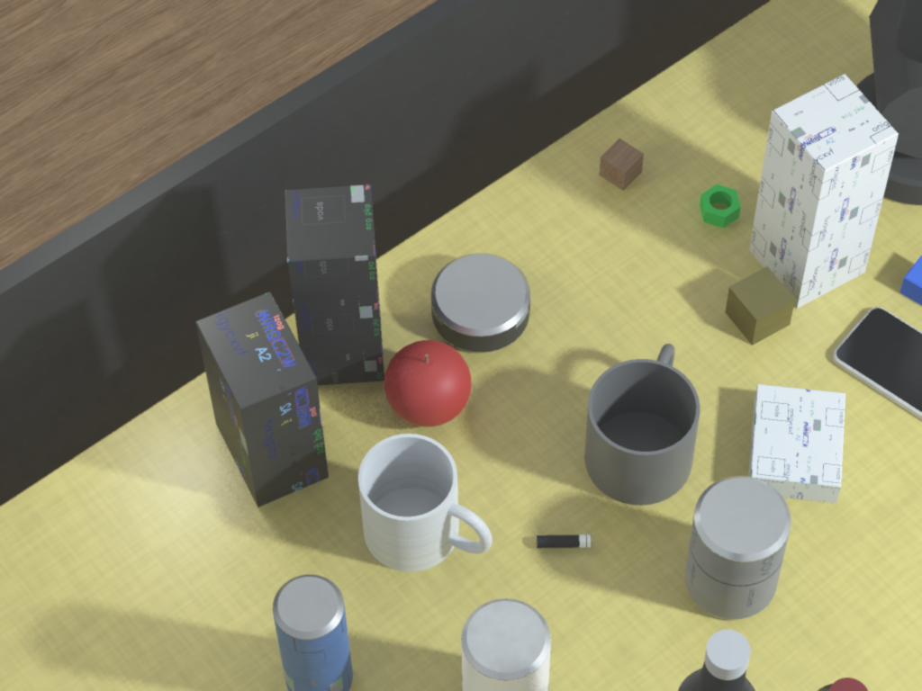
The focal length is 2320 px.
From the viewpoint of this shot, is the box located at (798, 442) under 1 metre away?
no
What's the distance between the box located at (798, 442) and point (106, 282)?
0.59 metres
The mug located at (414, 490) closer than 4.6 metres to the lens?
yes
What is the distance between the camera and point (106, 282)?
1.96 metres
What's the distance from my viewpoint to point (286, 308)?
2.18 metres
What depth would a depth sensor at the camera report for point (431, 507)?
1.90 metres
Point (755, 229) — depth?
2.01 metres
